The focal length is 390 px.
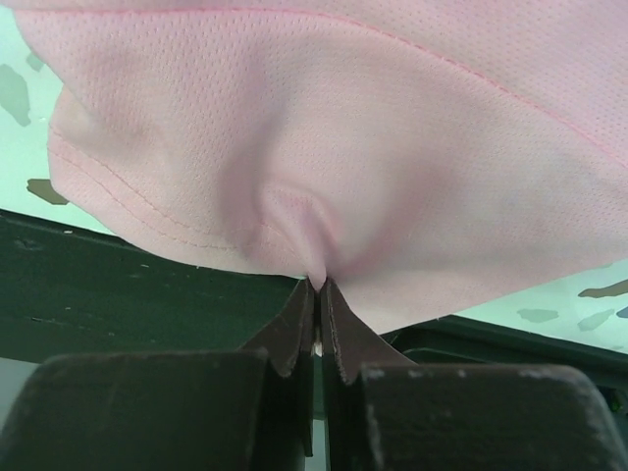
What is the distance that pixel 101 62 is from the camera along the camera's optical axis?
8.8 centimetres

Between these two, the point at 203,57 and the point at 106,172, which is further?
the point at 106,172

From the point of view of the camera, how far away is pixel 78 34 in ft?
0.277

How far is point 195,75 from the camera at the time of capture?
90 millimetres

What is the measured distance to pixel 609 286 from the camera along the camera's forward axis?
144 millimetres

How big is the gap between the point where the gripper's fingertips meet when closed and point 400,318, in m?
0.037

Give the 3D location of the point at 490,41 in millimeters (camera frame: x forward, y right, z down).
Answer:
(86, 38, -45)

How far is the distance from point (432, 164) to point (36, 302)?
171mm

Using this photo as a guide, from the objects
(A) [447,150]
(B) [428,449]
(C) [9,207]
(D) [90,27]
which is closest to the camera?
(B) [428,449]

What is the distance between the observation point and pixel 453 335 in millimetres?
173

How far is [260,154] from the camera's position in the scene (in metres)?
0.107

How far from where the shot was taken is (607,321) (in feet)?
0.528

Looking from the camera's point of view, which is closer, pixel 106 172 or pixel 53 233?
pixel 106 172

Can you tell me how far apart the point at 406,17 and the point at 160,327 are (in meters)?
0.157

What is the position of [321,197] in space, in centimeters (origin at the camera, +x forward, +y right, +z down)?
(11.7, 0.0, -1.3)

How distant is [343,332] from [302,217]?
0.043 m

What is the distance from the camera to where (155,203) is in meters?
0.117

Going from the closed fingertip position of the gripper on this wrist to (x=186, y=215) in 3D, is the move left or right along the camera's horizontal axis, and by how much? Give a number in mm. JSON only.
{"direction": "left", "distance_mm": 40}

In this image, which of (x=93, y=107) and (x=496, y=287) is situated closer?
(x=93, y=107)

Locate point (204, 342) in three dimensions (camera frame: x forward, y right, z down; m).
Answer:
(0.182, -0.056, 0.048)

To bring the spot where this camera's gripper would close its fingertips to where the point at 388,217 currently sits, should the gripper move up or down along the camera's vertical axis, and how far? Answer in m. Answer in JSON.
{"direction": "up", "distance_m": 0.026}

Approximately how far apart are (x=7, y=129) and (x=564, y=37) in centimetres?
14.5

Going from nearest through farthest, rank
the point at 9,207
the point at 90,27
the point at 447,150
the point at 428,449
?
1. the point at 428,449
2. the point at 90,27
3. the point at 447,150
4. the point at 9,207

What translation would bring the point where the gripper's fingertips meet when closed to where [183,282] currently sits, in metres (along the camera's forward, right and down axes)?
(0.003, -0.054, -0.002)

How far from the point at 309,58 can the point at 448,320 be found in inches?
4.82

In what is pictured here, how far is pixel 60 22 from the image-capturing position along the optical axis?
0.083m
